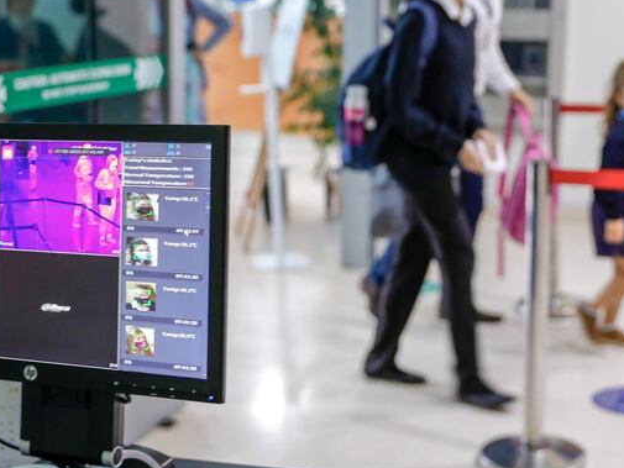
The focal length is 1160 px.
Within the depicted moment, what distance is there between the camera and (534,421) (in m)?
3.44

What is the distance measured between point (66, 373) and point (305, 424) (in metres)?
2.36

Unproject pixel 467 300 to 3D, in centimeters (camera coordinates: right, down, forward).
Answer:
(51, 22, 385)

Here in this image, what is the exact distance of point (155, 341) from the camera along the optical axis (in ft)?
4.91

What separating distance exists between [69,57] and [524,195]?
7.03 feet

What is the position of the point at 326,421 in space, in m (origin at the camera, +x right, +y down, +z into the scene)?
(0.05, 0.62, 3.84)

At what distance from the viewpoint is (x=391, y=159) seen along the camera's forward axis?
3.81 m

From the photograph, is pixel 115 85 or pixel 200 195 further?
pixel 115 85

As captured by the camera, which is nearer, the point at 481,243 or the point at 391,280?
the point at 391,280

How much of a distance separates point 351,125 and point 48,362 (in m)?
2.51

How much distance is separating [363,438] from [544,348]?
2.27ft

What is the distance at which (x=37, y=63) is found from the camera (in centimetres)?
331

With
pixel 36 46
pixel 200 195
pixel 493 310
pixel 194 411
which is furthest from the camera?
pixel 493 310

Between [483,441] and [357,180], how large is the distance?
2340mm

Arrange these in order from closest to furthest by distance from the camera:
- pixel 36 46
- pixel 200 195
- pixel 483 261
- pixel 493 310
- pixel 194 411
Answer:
pixel 200 195, pixel 36 46, pixel 194 411, pixel 493 310, pixel 483 261

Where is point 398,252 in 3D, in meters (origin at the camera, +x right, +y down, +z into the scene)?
(0.30, 0.06, 4.07)

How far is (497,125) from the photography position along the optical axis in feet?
24.2

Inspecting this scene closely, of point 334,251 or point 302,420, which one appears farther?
point 334,251

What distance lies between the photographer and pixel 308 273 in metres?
5.85

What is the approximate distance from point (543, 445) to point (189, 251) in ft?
7.53

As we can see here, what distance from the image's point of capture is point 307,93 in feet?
22.3

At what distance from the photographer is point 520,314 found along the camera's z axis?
512cm

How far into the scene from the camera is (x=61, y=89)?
3379 mm
